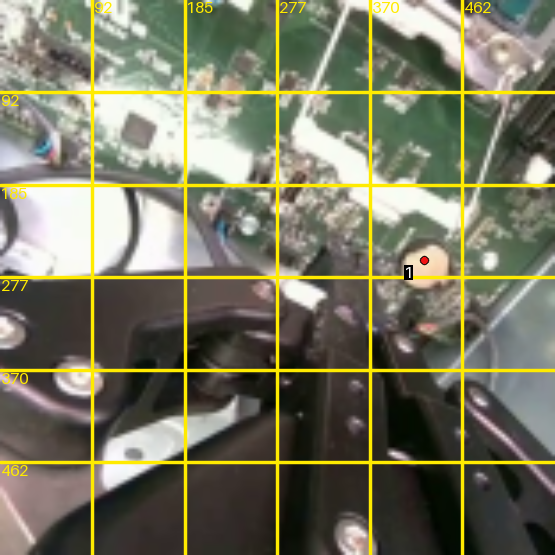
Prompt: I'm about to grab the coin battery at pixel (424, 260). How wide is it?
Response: Approximately 2 centimeters.

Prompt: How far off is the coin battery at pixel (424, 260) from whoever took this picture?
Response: That's 22 centimeters.

